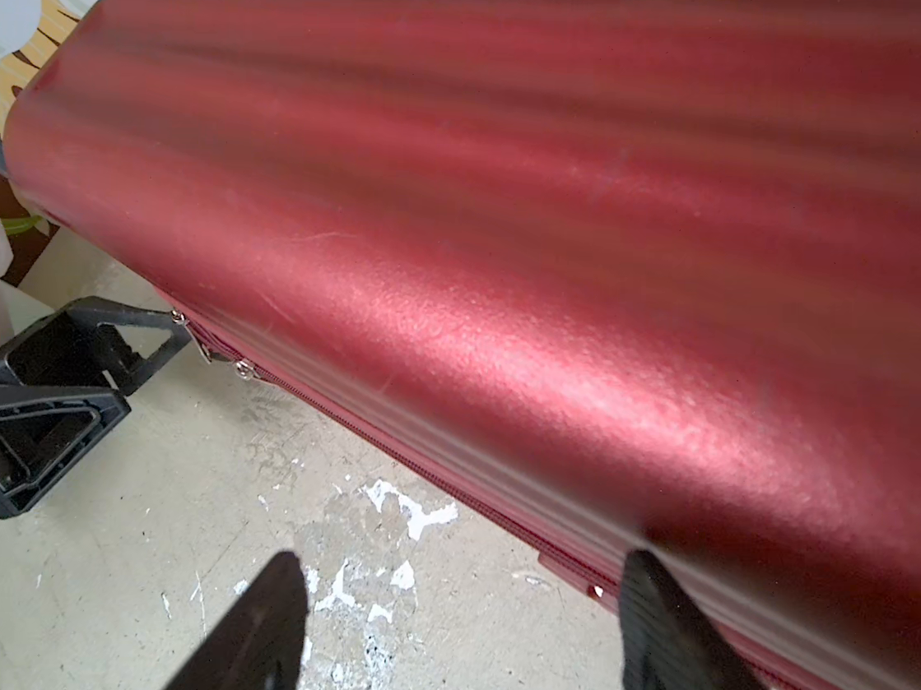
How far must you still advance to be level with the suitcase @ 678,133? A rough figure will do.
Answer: I'd say 3 centimetres.
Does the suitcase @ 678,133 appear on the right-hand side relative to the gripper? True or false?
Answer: True.
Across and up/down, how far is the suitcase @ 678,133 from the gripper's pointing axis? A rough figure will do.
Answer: It's 4 centimetres right and 6 centimetres up in the gripper's frame.
